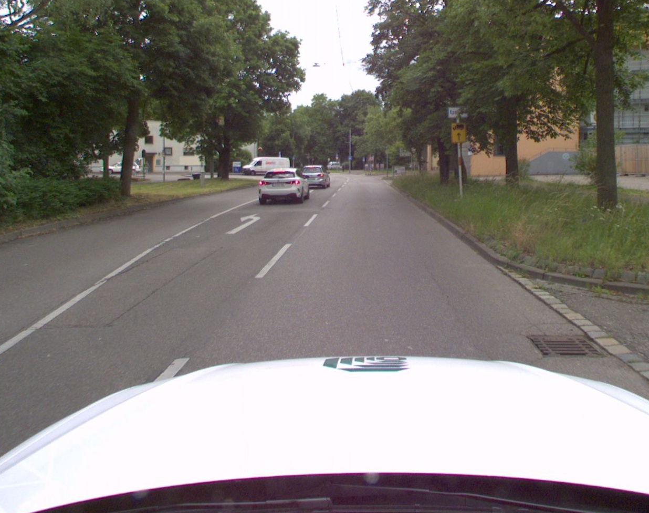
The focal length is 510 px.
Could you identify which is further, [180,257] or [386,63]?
[386,63]

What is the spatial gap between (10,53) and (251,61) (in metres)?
25.7

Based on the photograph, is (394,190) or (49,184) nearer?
(49,184)

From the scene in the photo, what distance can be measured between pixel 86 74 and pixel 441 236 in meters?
11.0

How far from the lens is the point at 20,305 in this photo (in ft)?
20.8

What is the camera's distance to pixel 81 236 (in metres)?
12.5

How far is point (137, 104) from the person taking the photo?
21454mm

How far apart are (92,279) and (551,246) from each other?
6526 mm

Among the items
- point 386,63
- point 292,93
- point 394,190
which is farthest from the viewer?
point 292,93

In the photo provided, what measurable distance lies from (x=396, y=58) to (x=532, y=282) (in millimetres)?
19516

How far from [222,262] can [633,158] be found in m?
35.3

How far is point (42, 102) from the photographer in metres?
14.3

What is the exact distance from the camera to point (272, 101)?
4139cm

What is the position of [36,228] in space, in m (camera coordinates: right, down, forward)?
(-6.97, -0.76, 13.00)

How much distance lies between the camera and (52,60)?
48.3 ft

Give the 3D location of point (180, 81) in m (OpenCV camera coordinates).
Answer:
(-5.46, -6.61, 19.04)

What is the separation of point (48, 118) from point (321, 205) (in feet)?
31.0

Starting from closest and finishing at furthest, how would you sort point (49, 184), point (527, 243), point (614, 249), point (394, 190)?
point (614, 249)
point (527, 243)
point (49, 184)
point (394, 190)

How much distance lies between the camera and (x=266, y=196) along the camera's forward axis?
20136 millimetres

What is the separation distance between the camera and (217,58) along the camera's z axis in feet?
63.4

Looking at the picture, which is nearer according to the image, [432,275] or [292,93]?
[432,275]

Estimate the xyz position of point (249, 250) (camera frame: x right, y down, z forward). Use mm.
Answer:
(-1352, -159, 9598)

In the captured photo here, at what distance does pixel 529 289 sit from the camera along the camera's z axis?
244 inches
